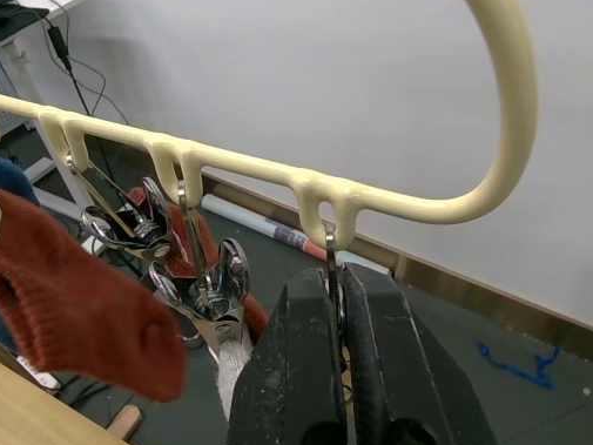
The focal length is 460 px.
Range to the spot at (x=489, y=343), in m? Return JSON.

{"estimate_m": 1.095}

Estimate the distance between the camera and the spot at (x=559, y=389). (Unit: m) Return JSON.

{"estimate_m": 1.006}

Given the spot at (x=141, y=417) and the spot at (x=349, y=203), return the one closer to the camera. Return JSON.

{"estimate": "spot at (x=349, y=203)"}

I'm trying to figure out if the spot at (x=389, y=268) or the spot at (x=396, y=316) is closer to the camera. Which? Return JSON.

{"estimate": "spot at (x=396, y=316)"}

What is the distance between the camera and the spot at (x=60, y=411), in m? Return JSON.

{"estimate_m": 0.328}

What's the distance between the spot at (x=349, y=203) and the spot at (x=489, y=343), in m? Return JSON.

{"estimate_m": 1.124}

